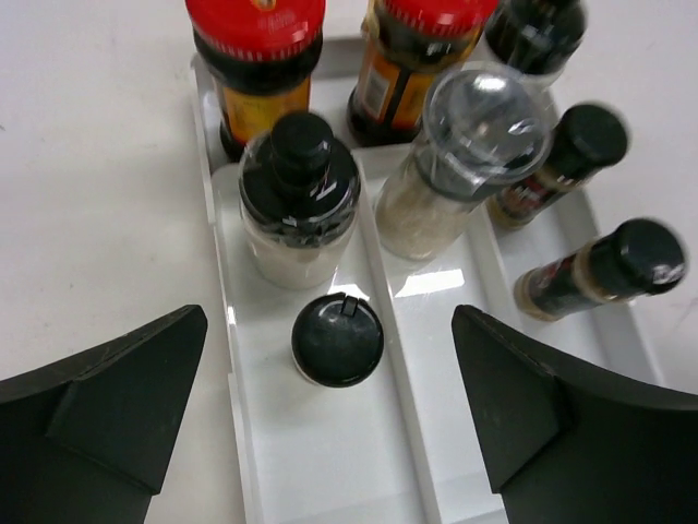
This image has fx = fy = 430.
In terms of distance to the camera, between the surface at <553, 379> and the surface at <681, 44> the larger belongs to the surface at <681, 44>.
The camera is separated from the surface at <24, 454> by 6.6cm.
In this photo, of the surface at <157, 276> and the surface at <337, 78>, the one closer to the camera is the surface at <157, 276>.
